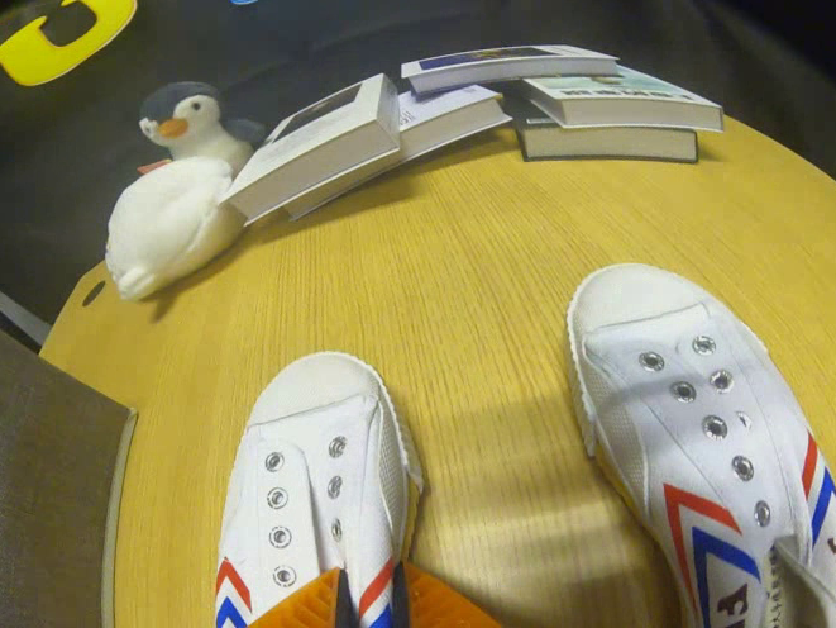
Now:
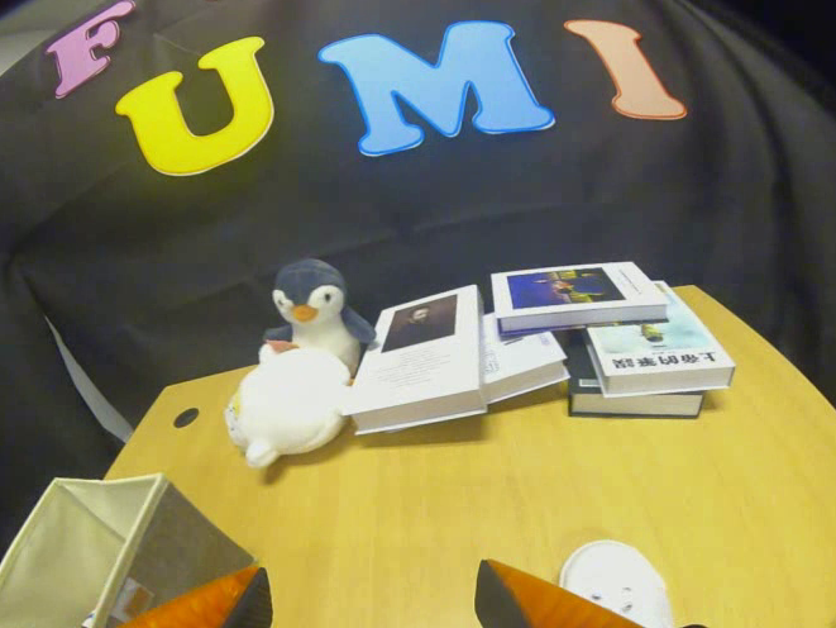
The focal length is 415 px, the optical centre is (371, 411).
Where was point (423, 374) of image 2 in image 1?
[314, 135]
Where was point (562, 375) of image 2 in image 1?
[501, 117]
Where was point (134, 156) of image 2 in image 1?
[5, 85]
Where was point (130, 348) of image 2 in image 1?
[40, 251]
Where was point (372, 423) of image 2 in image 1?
[261, 204]
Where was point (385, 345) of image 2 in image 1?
[278, 137]
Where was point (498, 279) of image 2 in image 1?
[409, 65]
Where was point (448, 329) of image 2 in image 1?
[347, 102]
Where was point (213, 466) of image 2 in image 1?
[108, 328]
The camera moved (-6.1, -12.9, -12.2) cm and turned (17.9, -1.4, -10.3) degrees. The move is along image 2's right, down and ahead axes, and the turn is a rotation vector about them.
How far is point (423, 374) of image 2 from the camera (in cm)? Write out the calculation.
Match in image 1: (314, 135)
Lens distortion: too large to triangulate
Depth by eye ≈ 47.9 cm
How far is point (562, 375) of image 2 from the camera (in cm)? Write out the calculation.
Match in image 1: (501, 117)
Lens distortion: too large to triangulate
Depth by eye ≈ 45.9 cm
